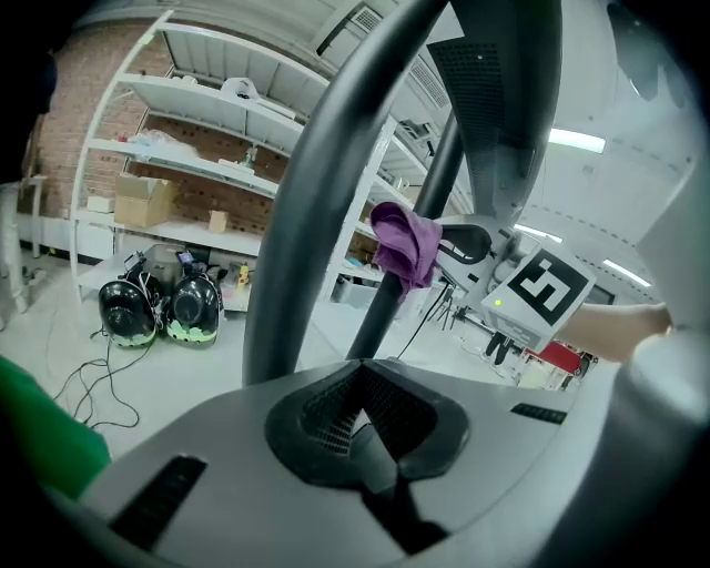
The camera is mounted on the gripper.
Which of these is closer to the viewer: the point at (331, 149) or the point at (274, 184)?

point at (331, 149)

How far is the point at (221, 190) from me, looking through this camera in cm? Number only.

111.3

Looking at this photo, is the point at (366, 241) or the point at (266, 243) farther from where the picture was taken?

point at (366, 241)

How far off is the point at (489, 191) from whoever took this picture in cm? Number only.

17.3

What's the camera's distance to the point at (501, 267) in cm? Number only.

13.6

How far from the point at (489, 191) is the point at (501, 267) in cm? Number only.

11.8

